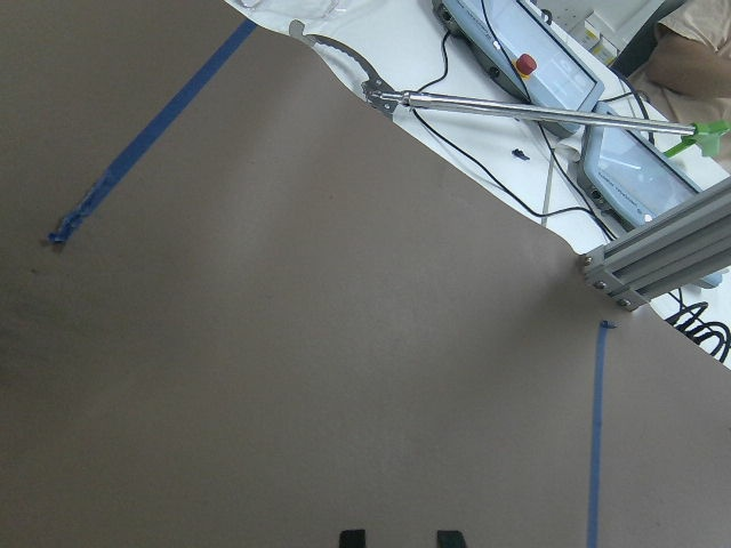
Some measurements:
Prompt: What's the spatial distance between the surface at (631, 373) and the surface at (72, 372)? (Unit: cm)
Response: 44.8 centimeters

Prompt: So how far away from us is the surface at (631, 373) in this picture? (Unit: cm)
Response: 48.4 centimeters

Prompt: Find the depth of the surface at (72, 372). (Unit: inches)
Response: 10.1 inches

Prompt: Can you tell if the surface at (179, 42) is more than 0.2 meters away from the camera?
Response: Yes

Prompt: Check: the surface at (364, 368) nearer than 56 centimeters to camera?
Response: Yes

